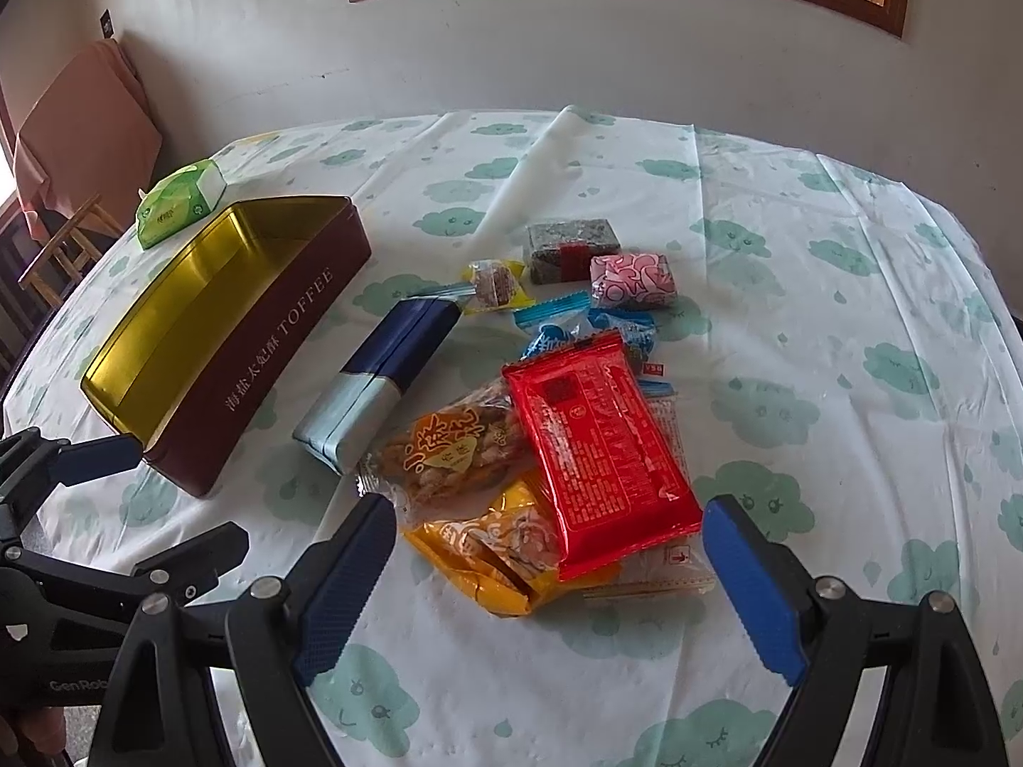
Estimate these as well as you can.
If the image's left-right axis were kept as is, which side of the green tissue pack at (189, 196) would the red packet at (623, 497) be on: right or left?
Right
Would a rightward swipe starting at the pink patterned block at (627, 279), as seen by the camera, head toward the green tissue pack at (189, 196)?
No
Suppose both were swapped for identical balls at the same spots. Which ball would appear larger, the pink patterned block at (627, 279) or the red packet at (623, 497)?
The red packet
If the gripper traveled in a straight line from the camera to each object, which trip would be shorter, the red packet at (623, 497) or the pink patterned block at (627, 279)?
The red packet
